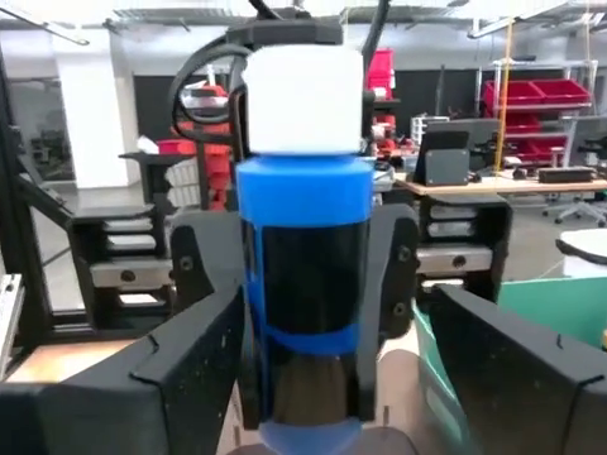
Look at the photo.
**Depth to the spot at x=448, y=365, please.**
9.6 cm

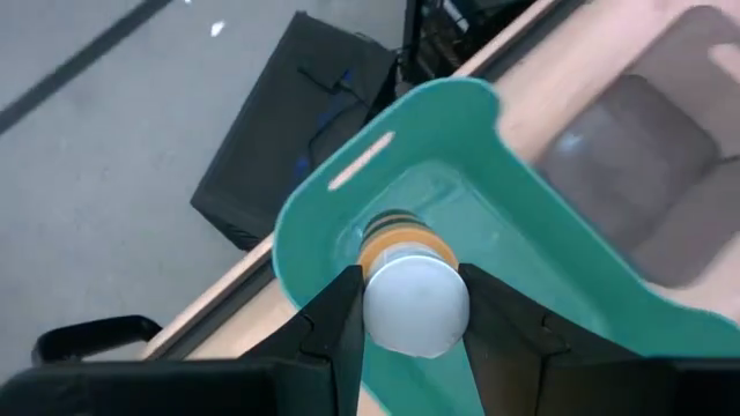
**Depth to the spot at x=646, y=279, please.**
29.2 cm

